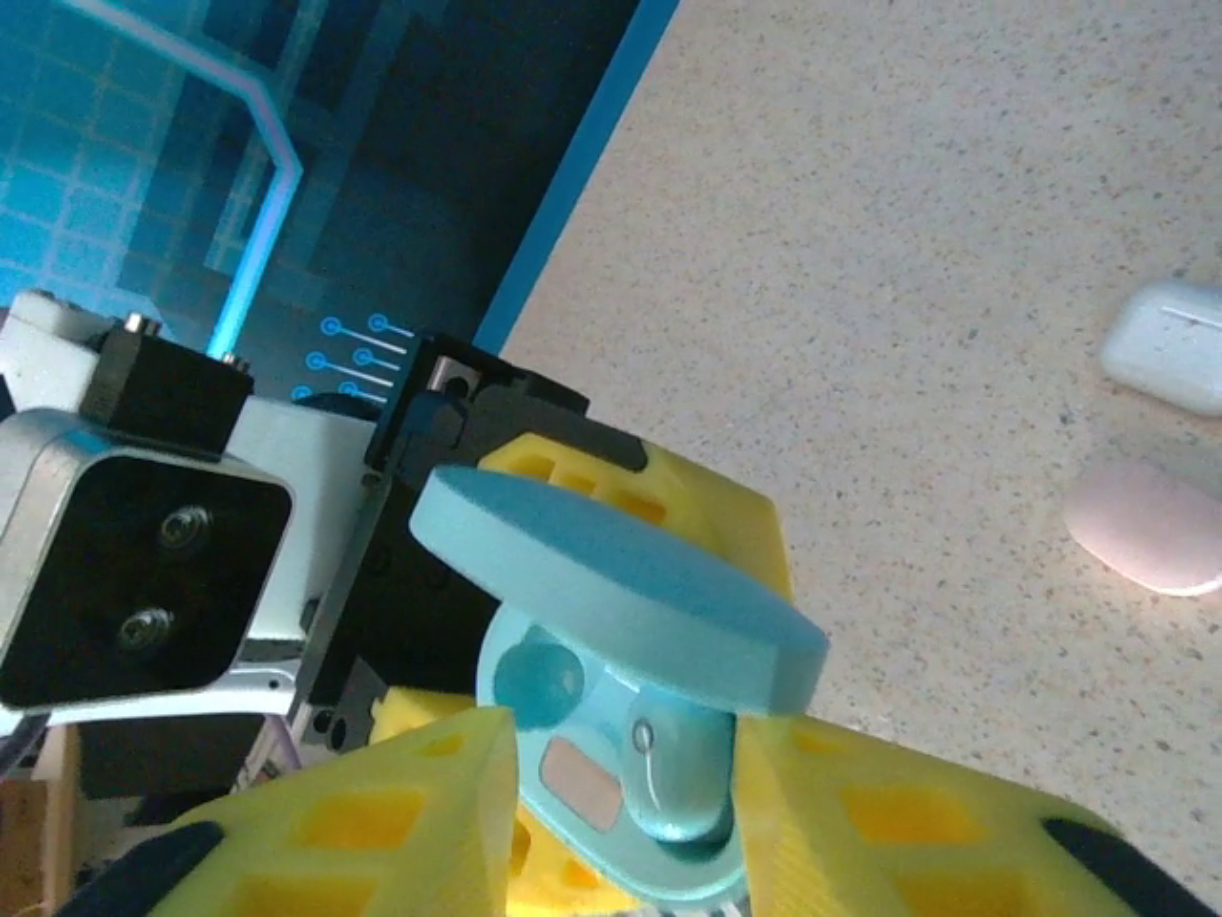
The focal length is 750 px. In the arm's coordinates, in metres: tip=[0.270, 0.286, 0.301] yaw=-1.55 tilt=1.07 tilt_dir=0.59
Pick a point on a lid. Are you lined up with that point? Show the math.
Lid: at (611, 583)
Going straight down, the gripper lands at: (669, 744)
Offset right in the picture ≈ 0.015 m, after correcting for the viewing angle (in raw pixels, the point is left of the landing spot)
Offset up in the picture ≈ 0.016 m
Picture right, in the arm's axes = (cos(yaw), sin(yaw)) = (cos(-1.55), sin(-1.55)) = (0.021, -1.000)
Picture up, in the arm's axes = (-sin(yaw), cos(yaw)) = (1.000, 0.021)
Move = offset right × picture right + offset up × picture up = 0.015 × (0.021, -1.000) + 0.016 × (1.000, 0.021) = (0.016, -0.015) m
Target = tip + move = (0.270, 0.286) + (0.016, -0.015) = (0.286, 0.271) m
Distance to move = √(0.016² + (-0.015)²) = 0.022 m
Lined up (within 0.02 m)? 0.022 ≥ 0.02, so no
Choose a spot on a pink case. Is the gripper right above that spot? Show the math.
Pink case: at (1146, 526)
Going straight down, the gripper lands at: (669, 744)
Offset right in the picture ≈ 0.019 m
Offset up in the picture ≈ 0.078 m
Picture right, in the arm's axes = (cos(yaw), sin(yaw)) = (cos(-1.55), sin(-1.55)) = (0.021, -1.000)
Picture up, in the arm's axes = (-sin(yaw), cos(yaw)) = (1.000, 0.021)
Move = offset right × picture right + offset up × picture up = 0.019 × (0.021, -1.000) + 0.078 × (1.000, 0.021) = (0.078, -0.017) m
Target = tip + move = (0.270, 0.286) + (0.078, -0.017) = (0.348, 0.269) m
Distance to move = √(0.078² + (-0.017)²) = 0.080 m
Lined up (within 0.02 m)? 0.080 ≥ 0.02, so no
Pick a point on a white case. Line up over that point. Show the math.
White case: at (1169, 344)
Going straight down, the gripper lands at: (669, 744)
Offset right in the picture ≈ 0.042 m
Offset up in the picture ≈ 0.147 m
Picture right, in the arm's axes = (cos(yaw), sin(yaw)) = (cos(-1.55), sin(-1.55)) = (0.021, -1.000)
Picture up, in the arm's axes = (-sin(yaw), cos(yaw)) = (1.000, 0.021)
Move = offset right × picture right + offset up × picture up = 0.042 × (0.021, -1.000) + 0.147 × (1.000, 0.021) = (0.148, -0.039) m
Target = tip + move = (0.270, 0.286) + (0.148, -0.039) = (0.418, 0.247) m
Distance to move = √(0.148² + (-0.039)²) = 0.153 m
Lined up before moving (within 0.02 m)? 0.153 ≥ 0.02, so no
